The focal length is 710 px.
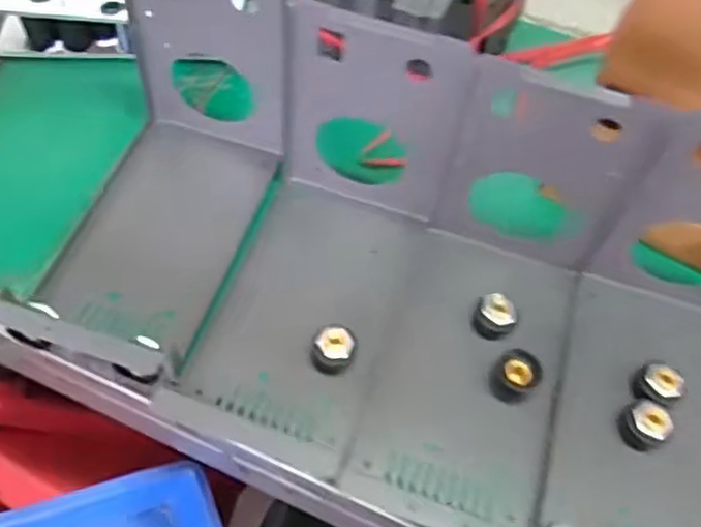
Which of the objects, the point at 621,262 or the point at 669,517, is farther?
the point at 621,262

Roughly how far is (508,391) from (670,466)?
0.137 m

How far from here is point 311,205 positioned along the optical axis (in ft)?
2.279

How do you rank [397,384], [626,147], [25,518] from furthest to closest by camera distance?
1. [25,518]
2. [397,384]
3. [626,147]

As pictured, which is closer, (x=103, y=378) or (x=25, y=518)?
(x=103, y=378)

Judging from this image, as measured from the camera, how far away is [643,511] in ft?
1.871

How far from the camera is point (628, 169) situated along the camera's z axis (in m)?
0.567

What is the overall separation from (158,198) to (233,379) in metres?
0.247

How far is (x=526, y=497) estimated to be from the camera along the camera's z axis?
1.861 ft

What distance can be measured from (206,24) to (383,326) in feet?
1.031

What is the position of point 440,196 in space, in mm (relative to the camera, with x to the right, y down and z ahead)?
(82, -61, 646)

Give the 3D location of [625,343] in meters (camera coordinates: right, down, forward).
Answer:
(0.244, 0.070, 0.641)

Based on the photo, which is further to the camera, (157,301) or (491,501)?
(157,301)

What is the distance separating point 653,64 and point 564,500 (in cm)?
43.3

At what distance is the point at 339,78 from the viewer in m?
0.593

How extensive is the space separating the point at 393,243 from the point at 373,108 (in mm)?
139

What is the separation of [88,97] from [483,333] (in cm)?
49.0

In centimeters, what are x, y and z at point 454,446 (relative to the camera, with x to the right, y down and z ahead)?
(8.4, 14.8, 58.4)

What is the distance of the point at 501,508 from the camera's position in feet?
1.838

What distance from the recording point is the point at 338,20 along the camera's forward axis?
1.817 feet

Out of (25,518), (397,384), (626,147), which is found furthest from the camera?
(25,518)

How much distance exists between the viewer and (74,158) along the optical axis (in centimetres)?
74.1

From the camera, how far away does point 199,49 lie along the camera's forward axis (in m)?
0.649
